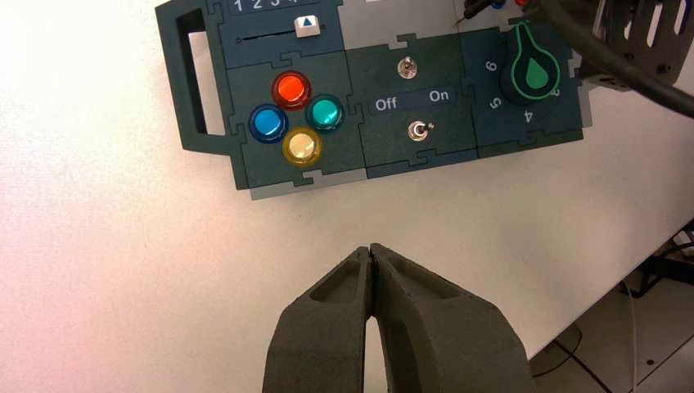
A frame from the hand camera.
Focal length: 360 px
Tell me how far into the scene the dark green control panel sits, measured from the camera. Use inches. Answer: around 11.6 in
